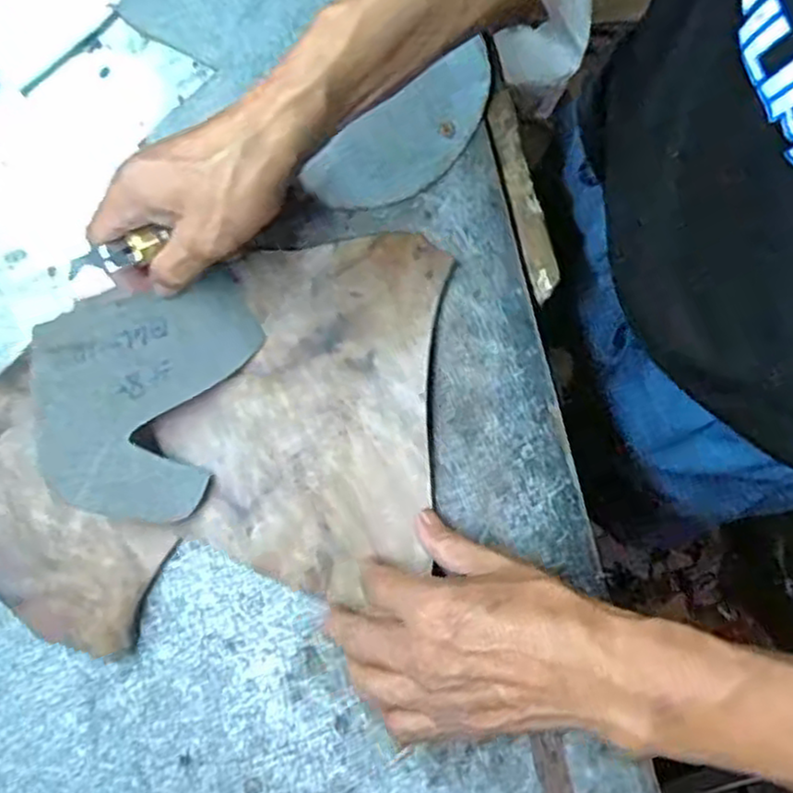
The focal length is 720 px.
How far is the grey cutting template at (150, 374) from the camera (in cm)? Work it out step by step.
Edges: (150, 291), (150, 522)
Real span ≈ 12.9 cm
Span in pixels = 522 - 291 = 231 px
Distance from the camera = focal length × real span / span in pixels = 720 × 12.9 / 231 = 40.2 cm
